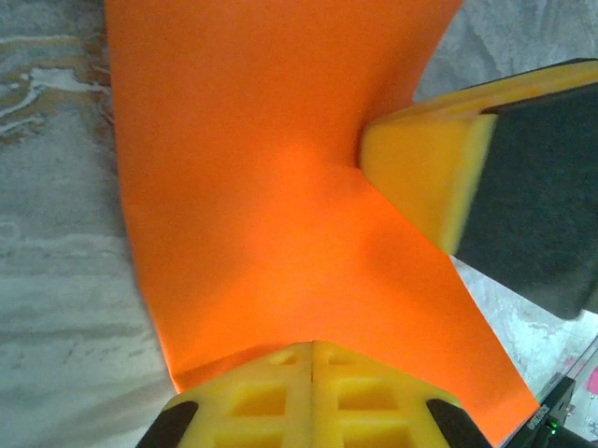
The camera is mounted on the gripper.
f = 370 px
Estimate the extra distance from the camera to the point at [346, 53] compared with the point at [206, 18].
roughly 1.0 inches
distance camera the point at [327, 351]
roughly 3.2 inches
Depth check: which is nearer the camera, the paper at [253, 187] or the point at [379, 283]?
the paper at [253, 187]
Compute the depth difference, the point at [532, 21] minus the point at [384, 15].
roughly 2.5 inches
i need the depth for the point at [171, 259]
roughly 3.2 inches
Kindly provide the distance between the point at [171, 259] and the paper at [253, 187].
roughly 1.0 inches
